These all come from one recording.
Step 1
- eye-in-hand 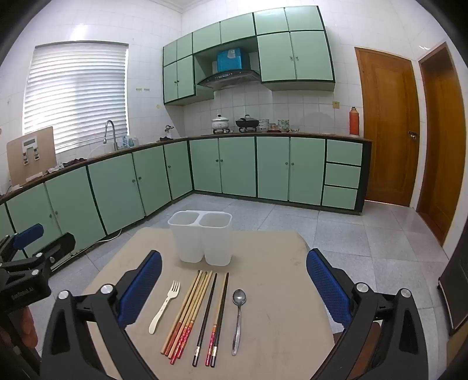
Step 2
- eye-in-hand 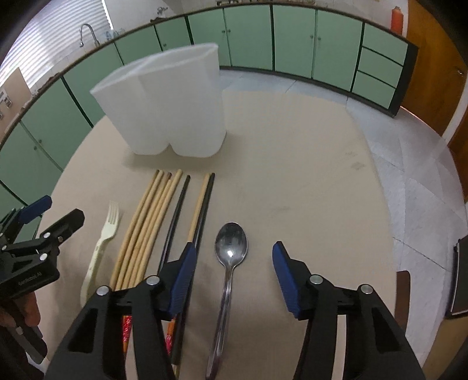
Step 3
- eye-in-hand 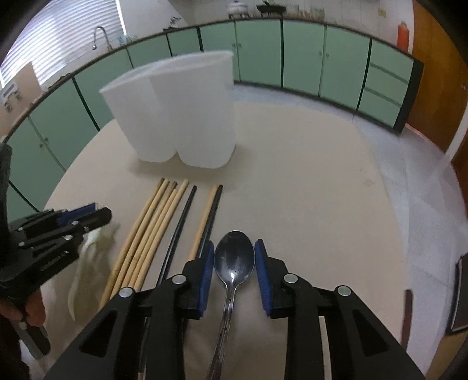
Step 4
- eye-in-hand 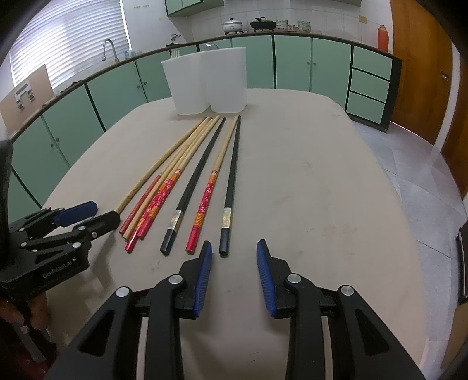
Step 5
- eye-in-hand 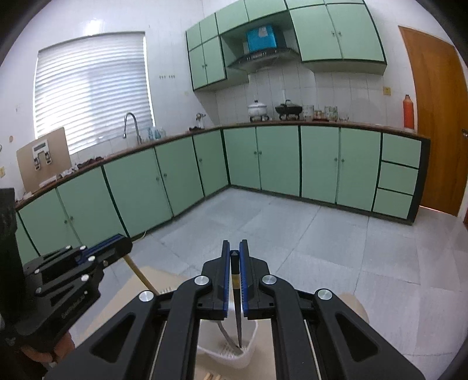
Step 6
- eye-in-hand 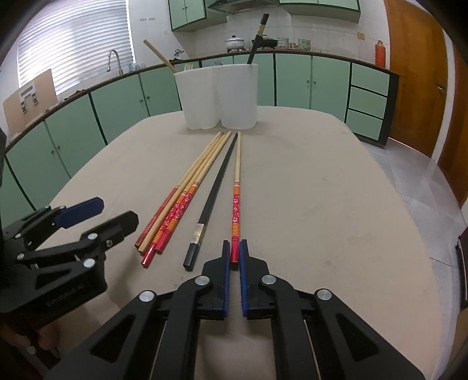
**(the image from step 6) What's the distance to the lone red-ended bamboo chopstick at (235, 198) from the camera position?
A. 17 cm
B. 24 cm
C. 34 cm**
A. 17 cm

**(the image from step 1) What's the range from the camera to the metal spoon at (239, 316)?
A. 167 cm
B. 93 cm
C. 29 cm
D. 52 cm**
C. 29 cm

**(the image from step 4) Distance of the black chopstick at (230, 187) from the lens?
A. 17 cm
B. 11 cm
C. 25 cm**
A. 17 cm

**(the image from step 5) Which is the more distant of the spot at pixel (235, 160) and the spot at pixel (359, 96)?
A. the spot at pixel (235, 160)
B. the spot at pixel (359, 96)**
A. the spot at pixel (235, 160)

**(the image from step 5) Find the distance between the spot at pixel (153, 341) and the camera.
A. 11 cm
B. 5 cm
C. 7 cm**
B. 5 cm

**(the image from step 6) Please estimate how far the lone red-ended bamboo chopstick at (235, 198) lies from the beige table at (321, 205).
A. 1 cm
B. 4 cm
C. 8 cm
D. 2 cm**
C. 8 cm

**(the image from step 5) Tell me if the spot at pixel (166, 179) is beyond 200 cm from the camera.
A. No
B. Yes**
A. No

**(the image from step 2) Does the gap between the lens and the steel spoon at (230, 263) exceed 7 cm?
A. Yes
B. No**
A. Yes

